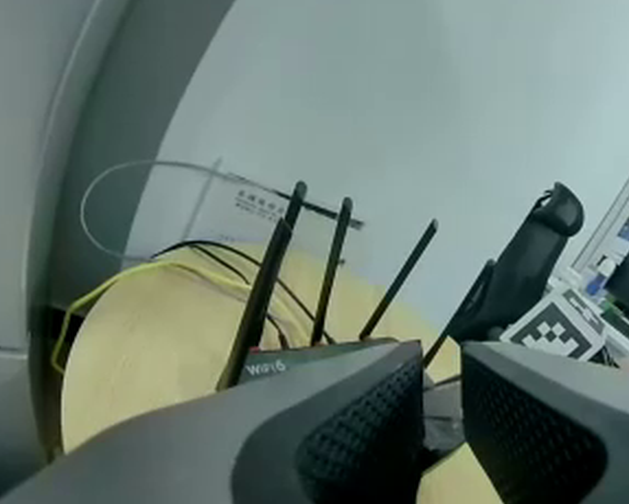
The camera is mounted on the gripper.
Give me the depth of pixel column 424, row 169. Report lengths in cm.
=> 66.8 centimeters
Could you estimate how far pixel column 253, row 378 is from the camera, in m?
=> 0.329 meters
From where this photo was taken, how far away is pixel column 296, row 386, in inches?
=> 3.6 inches
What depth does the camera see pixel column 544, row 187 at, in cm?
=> 81.0 centimeters
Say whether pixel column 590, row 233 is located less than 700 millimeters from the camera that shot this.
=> No
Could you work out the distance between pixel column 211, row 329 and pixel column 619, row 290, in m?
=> 1.742 meters
